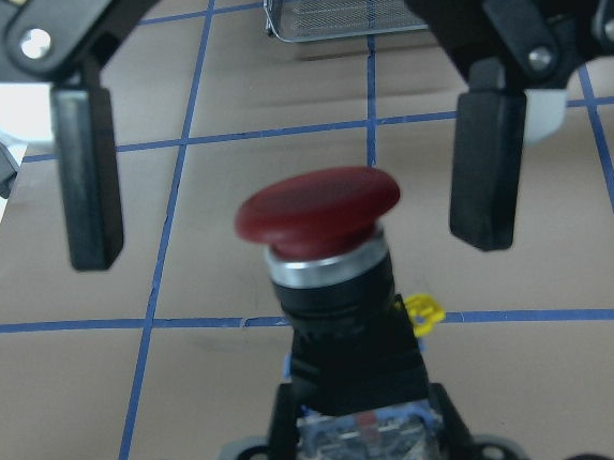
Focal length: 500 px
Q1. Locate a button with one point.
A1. (319, 203)

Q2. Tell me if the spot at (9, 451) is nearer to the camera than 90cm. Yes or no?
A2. Yes

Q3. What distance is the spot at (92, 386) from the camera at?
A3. 51.5cm

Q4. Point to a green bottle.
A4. This image doesn't seem to have a green bottle in it.

